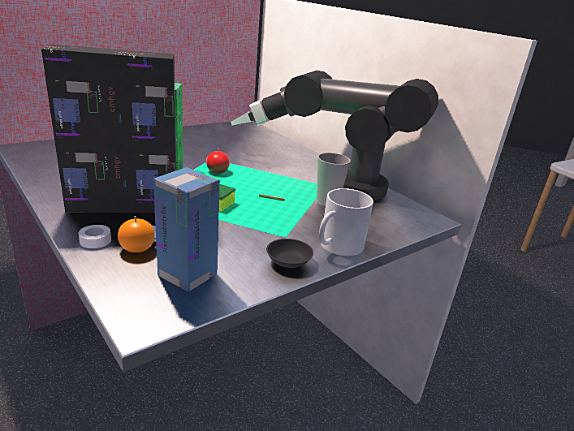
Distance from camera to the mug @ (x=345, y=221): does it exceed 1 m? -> no
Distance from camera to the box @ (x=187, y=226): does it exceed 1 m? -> no
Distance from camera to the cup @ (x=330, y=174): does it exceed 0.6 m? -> yes
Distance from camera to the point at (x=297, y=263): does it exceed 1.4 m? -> no
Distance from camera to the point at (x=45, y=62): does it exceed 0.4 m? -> yes
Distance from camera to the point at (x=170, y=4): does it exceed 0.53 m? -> yes
